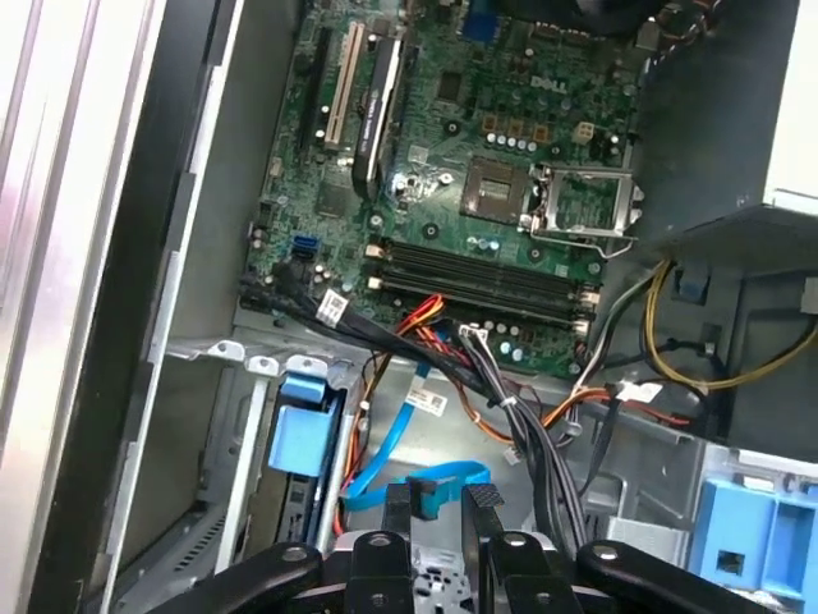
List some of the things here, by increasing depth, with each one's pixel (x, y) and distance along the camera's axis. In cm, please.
blue plastic bracket: [750, 540], 19.9 cm
blue plastic bracket: [300, 444], 20.9 cm
black cable bundle: [550, 473], 26.6 cm
blue flat cable: [357, 488], 28.4 cm
black cable bundle: [288, 296], 29.7 cm
orange cable: [588, 394], 33.0 cm
yellow cable: [652, 297], 33.8 cm
green motherboard: [409, 143], 35.8 cm

